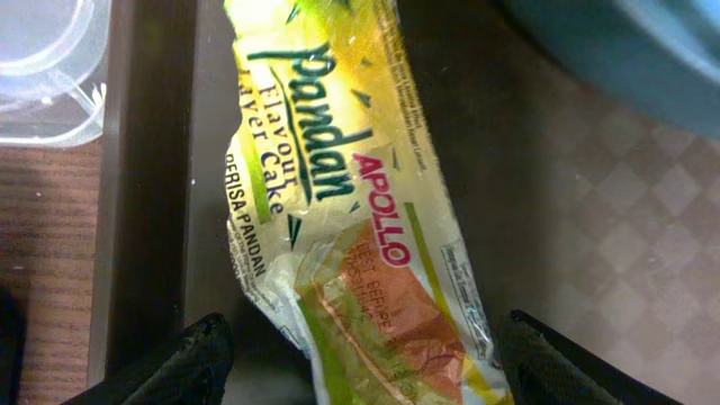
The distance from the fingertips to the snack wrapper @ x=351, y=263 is 0.9 in.
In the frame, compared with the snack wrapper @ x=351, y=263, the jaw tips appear lower.
